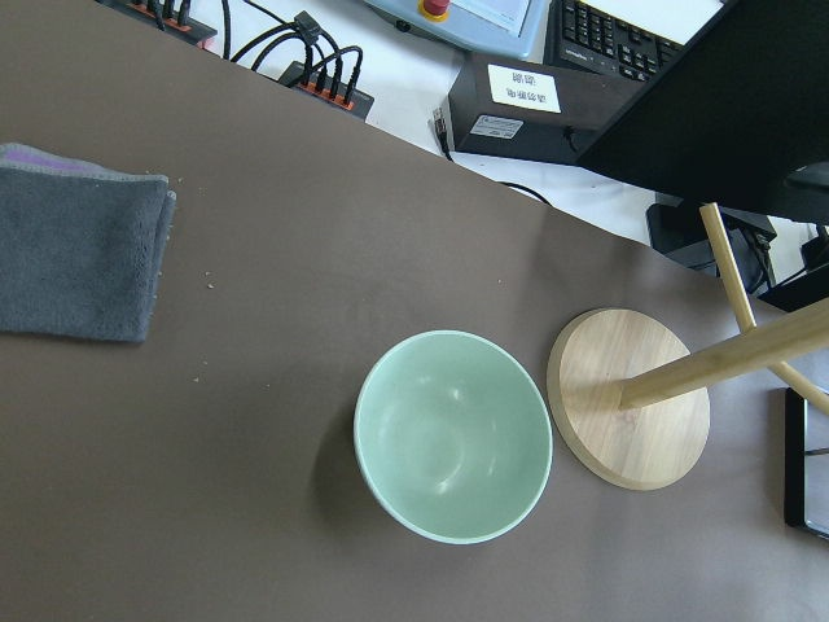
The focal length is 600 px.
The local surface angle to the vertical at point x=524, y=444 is 36 degrees.
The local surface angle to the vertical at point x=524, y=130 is 4 degrees.
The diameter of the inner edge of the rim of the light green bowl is 0.124 meters.
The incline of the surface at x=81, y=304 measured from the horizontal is 4 degrees.
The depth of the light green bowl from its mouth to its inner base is 0.045 meters.
